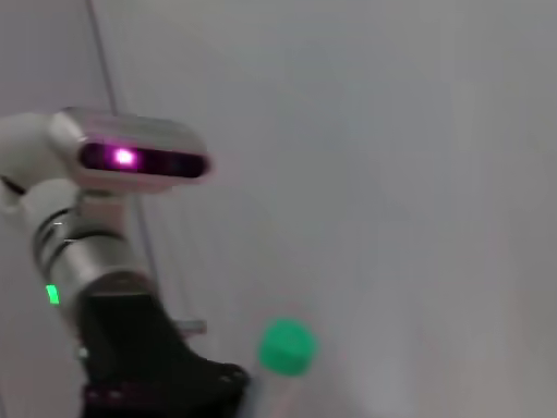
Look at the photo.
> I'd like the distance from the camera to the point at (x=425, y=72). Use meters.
0.694 m.
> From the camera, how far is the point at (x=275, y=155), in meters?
0.962 m.
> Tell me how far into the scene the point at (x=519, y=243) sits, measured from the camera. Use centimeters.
63.1 cm.
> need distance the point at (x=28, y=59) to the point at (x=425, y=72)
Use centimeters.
87.2 cm.
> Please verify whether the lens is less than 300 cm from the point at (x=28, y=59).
Yes.
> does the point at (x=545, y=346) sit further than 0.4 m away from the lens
Yes.
